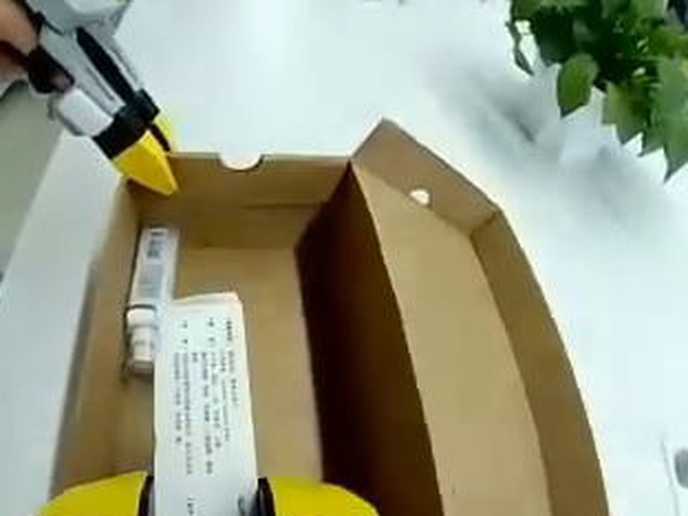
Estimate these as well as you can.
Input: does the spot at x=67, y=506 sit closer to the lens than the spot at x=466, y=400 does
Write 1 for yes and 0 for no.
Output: 1
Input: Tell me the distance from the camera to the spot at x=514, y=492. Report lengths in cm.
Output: 23.8 centimetres.
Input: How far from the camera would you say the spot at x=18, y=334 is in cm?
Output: 26.0 centimetres.
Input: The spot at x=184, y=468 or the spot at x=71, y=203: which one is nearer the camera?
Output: The spot at x=184, y=468.
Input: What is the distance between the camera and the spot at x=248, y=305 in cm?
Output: 32.5 centimetres.
